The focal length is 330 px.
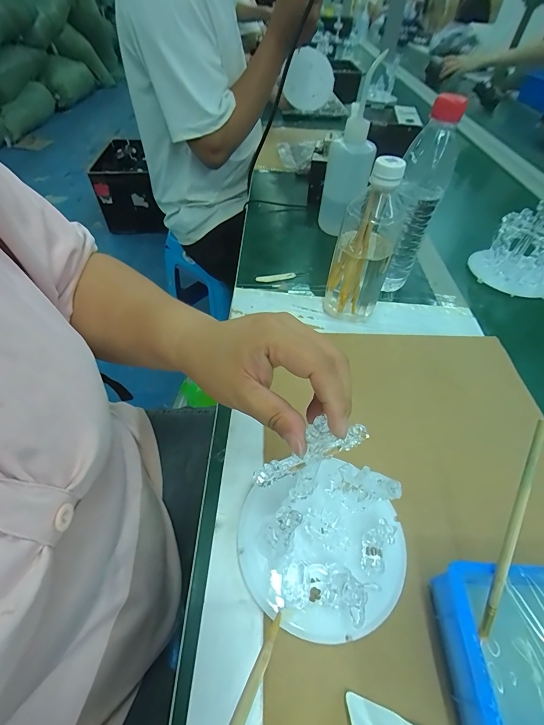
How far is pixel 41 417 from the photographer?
0.18 meters

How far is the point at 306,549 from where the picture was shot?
0.815 feet

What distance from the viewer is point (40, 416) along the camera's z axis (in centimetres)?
18.4

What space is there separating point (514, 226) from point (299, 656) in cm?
58.0

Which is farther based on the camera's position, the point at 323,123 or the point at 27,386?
the point at 323,123

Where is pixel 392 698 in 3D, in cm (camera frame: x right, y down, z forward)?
(7.7, 21.5, 21.1)

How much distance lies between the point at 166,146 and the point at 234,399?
837 millimetres

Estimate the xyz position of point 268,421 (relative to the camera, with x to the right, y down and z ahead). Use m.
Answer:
(-0.002, 0.036, 0.202)

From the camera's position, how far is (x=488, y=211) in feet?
2.59

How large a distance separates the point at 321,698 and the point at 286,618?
0.148ft

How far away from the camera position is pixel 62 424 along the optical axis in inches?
7.65

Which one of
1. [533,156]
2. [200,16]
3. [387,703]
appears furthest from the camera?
[533,156]

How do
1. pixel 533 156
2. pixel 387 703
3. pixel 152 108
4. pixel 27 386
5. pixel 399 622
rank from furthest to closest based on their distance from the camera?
pixel 533 156 → pixel 152 108 → pixel 399 622 → pixel 387 703 → pixel 27 386

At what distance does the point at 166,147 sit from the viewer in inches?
31.44

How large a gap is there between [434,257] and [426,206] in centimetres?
19.3

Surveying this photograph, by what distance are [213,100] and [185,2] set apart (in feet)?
0.46

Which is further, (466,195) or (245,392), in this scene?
(466,195)

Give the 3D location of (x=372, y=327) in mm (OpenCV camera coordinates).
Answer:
(133, -47, 439)

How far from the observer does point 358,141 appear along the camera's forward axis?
1.620 feet

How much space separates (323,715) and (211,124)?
0.87m

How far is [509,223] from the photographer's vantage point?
488 mm

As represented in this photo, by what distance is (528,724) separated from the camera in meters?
0.20
